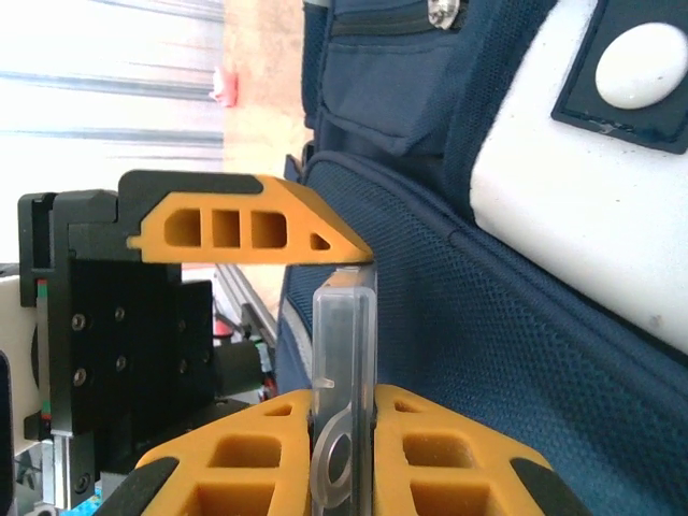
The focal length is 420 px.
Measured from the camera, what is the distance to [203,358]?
6.87 inches

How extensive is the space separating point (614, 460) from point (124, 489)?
3.46 inches

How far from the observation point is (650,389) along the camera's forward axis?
0.076 m

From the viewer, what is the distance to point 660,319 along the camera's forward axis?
0.077 meters

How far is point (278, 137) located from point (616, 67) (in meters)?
0.393

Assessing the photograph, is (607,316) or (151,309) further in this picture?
(151,309)

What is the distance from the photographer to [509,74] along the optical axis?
0.096 m

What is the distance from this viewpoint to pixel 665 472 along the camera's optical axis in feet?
0.245

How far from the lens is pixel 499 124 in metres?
0.099

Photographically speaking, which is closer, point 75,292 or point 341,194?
point 75,292

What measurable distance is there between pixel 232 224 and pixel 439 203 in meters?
0.061

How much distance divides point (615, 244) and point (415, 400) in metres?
0.049

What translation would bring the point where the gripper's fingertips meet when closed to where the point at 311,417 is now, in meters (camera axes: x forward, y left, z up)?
(-0.016, 0.006, 0.004)

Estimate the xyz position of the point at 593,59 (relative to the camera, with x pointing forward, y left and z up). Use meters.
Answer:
(0.081, -0.049, 0.038)

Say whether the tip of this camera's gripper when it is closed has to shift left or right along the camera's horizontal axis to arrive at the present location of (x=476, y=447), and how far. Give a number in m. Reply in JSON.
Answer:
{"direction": "right", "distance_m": 0.021}

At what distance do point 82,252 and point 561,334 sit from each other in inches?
4.94

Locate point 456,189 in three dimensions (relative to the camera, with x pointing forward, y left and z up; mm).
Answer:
(114, -31, 18)

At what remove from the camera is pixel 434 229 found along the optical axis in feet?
0.410

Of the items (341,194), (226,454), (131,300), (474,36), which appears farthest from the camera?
(341,194)

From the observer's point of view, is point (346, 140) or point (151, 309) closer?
point (151, 309)

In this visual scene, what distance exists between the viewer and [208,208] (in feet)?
0.380

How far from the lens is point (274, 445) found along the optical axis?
0.069 metres

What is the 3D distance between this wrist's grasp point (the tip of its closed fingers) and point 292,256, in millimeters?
42

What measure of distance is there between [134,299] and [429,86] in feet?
0.387

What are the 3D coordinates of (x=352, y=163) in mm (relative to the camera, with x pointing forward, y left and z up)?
(167, -4, 36)

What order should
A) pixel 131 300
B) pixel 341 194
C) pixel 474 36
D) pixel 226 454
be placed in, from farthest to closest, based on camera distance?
pixel 341 194 > pixel 131 300 > pixel 474 36 > pixel 226 454

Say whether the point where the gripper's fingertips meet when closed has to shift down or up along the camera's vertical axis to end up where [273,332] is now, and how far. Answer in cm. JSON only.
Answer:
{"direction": "down", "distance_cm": 6.2}
